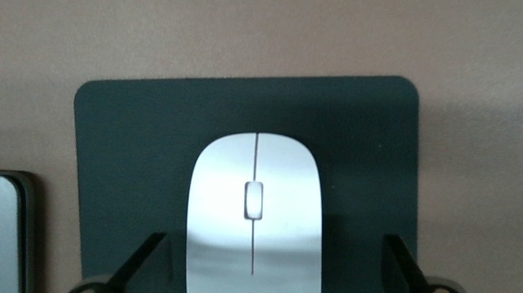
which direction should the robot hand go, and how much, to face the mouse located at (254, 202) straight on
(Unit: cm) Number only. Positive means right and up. -1, 3
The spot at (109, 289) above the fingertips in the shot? no
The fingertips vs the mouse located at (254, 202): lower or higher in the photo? lower
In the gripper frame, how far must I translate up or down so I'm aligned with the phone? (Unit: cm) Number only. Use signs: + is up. 3
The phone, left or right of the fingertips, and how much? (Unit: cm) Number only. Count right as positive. -12
